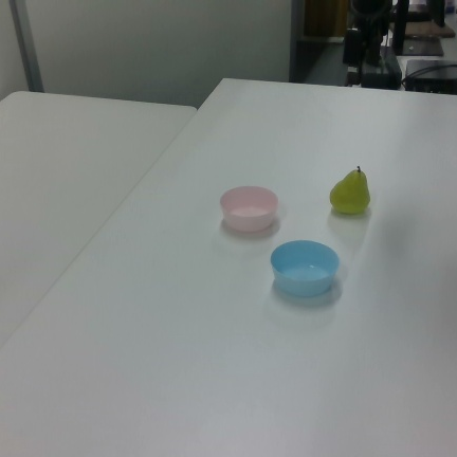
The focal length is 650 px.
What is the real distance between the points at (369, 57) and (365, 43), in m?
0.088
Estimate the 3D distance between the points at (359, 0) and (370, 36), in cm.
6.5
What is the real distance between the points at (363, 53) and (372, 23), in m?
0.053
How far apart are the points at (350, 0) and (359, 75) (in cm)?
12.4
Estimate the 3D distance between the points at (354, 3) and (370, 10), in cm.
2.8
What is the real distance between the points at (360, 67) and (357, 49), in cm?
4.6
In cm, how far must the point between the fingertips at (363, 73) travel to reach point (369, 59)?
4.4
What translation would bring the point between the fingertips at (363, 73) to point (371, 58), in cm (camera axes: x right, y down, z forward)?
2.1, -3.3, 2.1
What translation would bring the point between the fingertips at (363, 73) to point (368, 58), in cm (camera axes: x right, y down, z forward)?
1.6, -3.4, 2.4
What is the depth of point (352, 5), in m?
1.072
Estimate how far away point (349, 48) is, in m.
1.077
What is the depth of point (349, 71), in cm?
111.7
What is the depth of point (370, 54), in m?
1.184
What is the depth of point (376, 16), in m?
1.065
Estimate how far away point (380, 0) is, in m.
1.049
